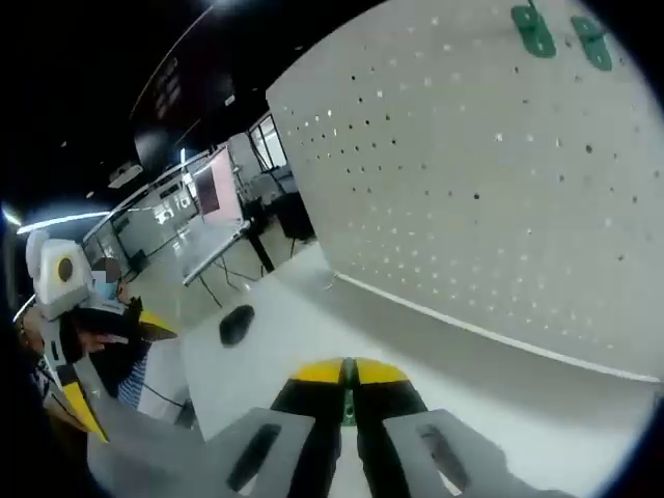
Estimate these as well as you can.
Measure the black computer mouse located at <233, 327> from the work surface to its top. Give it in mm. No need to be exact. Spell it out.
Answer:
twenty-eight millimetres
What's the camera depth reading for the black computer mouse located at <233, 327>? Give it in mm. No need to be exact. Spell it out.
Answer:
three hundred sixty-five millimetres
